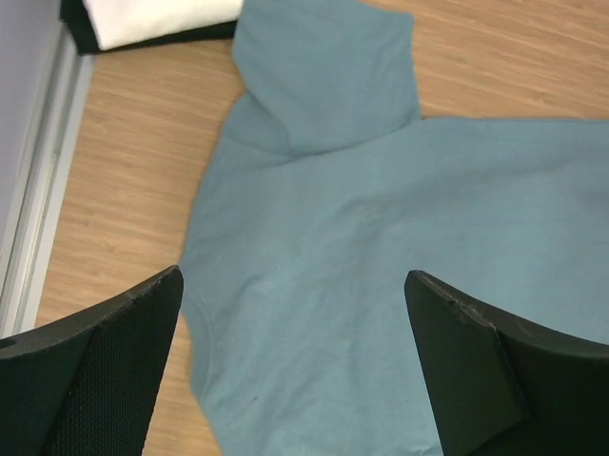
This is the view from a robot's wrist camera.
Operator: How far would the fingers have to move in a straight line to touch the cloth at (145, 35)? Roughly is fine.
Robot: Around 33 cm, I'd say.
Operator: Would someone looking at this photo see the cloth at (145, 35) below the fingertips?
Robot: No.
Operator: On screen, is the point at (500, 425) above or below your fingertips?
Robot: The point at (500, 425) appears below the fingertips in the shot.
